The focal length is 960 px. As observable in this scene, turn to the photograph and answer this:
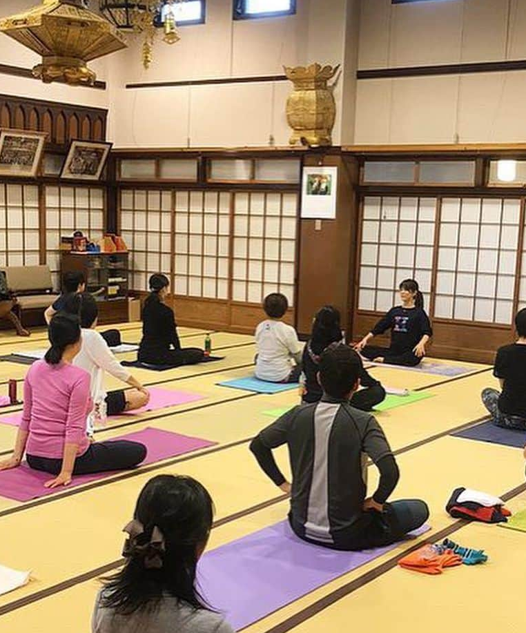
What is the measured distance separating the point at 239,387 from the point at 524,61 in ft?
14.9

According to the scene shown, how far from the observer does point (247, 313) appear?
456 inches

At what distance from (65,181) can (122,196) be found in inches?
35.7

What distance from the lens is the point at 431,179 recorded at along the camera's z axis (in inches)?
401

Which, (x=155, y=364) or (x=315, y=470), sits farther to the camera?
(x=155, y=364)

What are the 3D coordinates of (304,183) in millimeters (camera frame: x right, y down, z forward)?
(465, -1479, 10729)

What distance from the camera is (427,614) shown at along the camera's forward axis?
3.40m

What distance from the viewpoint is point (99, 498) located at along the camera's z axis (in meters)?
4.70

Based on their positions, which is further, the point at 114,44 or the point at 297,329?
the point at 297,329

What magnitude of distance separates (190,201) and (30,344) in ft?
9.91

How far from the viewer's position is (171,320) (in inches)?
334

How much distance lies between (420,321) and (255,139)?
3.61 m

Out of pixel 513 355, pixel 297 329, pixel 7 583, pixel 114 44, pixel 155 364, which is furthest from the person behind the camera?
pixel 297 329

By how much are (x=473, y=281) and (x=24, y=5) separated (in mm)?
6031

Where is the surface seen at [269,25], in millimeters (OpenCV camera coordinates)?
(76, -3349, 11210)

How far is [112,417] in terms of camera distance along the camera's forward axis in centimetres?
657

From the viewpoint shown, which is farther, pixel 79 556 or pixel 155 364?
pixel 155 364

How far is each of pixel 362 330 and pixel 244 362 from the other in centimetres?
217

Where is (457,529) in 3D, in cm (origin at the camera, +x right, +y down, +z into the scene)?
(90, 99, 440)

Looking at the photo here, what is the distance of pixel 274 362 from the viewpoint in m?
7.97

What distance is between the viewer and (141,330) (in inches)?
454

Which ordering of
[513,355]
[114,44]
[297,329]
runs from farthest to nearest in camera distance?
[297,329] > [513,355] > [114,44]

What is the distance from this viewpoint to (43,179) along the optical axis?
1163 centimetres
